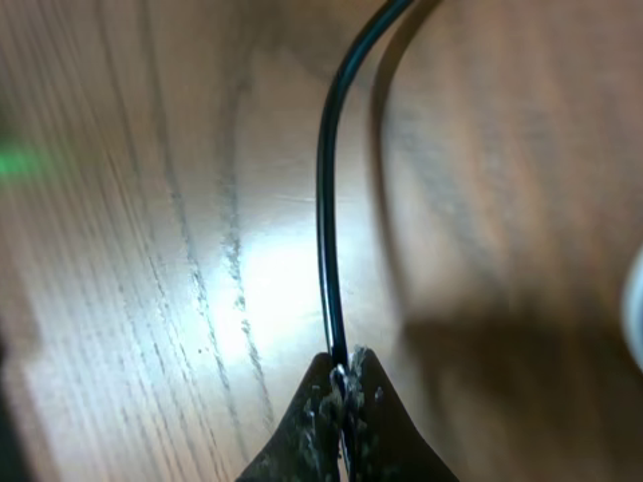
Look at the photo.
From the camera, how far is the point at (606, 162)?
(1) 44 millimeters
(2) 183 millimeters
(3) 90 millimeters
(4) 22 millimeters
(3) 90 millimeters
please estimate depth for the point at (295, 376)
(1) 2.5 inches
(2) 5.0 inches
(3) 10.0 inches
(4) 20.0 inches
(2) 5.0 inches
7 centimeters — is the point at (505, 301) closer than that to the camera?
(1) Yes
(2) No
(2) No
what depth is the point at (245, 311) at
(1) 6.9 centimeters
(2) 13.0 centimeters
(2) 13.0 centimeters
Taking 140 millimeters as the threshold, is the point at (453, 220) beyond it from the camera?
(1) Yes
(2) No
(2) No
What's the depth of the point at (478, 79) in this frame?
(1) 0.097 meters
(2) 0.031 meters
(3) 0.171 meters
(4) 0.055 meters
(1) 0.097 meters
